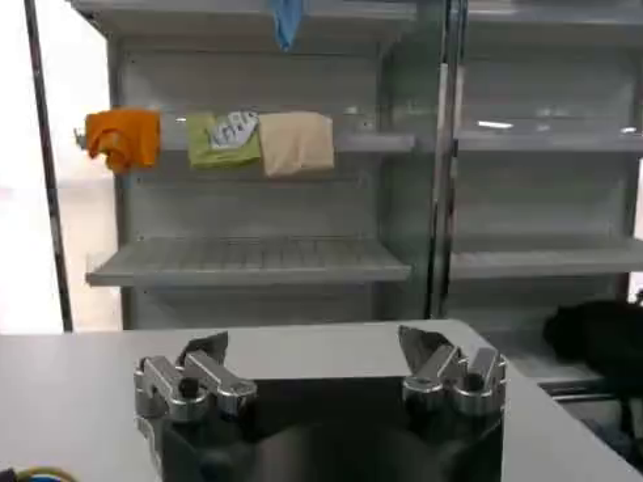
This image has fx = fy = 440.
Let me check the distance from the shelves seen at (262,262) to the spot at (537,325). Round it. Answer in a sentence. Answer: The actual distance between the shelves seen at (262,262) and the spot at (537,325) is close to 116 cm.
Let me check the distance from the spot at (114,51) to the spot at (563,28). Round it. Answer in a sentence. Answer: The actual distance between the spot at (114,51) and the spot at (563,28) is close to 141 cm.
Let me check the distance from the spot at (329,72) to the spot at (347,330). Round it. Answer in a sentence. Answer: The actual distance between the spot at (329,72) and the spot at (347,330) is close to 112 cm.
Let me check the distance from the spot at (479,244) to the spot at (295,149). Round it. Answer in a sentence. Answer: The actual distance between the spot at (479,244) and the spot at (295,149) is close to 80 cm.
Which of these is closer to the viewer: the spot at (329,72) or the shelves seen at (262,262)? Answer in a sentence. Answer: Of the spot at (329,72) and the shelves seen at (262,262), the one in front from the camera's view is the shelves seen at (262,262).
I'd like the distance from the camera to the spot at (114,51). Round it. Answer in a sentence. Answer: The distance between the lens and the spot at (114,51) is 143 cm.
